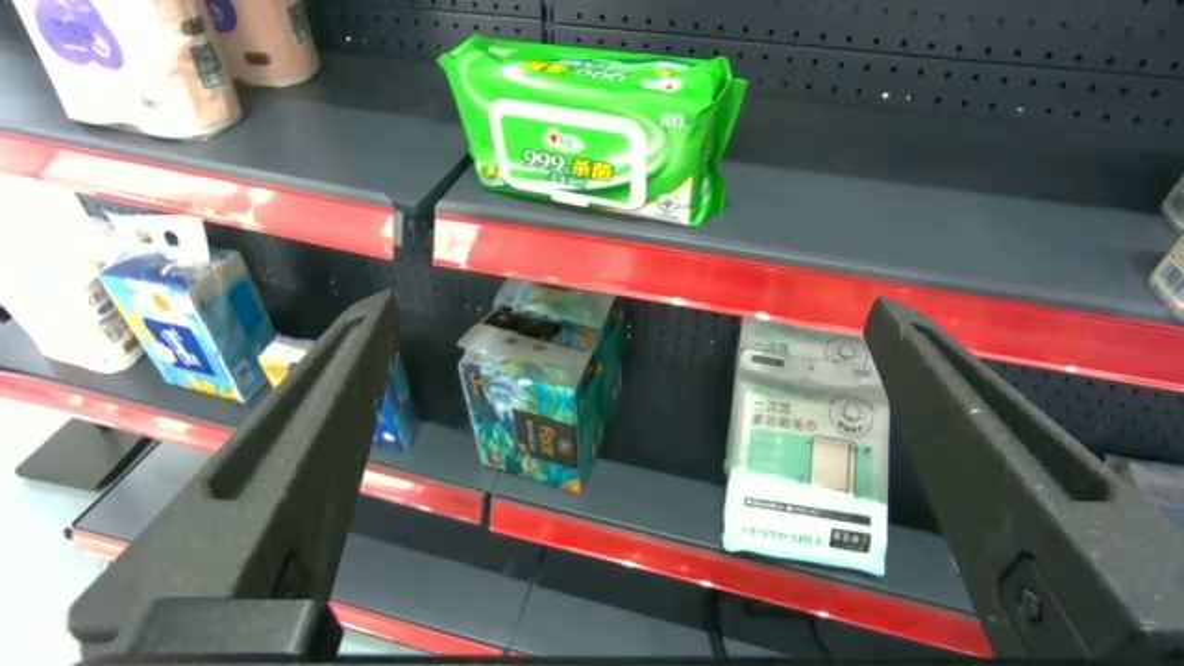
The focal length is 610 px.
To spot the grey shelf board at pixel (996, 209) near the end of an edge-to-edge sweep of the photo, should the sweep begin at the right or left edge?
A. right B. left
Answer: B
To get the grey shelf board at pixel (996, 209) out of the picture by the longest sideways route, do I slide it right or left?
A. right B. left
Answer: B
